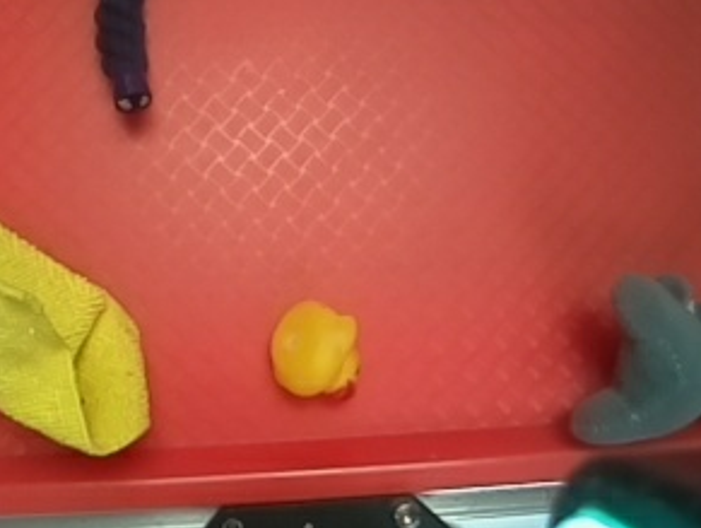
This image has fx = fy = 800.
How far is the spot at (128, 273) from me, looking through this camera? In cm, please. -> Depth: 27.8 centimetres.
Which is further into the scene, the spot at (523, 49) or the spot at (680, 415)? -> I think the spot at (523, 49).
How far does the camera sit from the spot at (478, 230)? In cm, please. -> It's roughly 29.6 centimetres from the lens.
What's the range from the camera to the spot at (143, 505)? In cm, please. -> It's roughly 25.9 centimetres from the lens.
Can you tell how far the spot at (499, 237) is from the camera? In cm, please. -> Close to 29.7 centimetres.
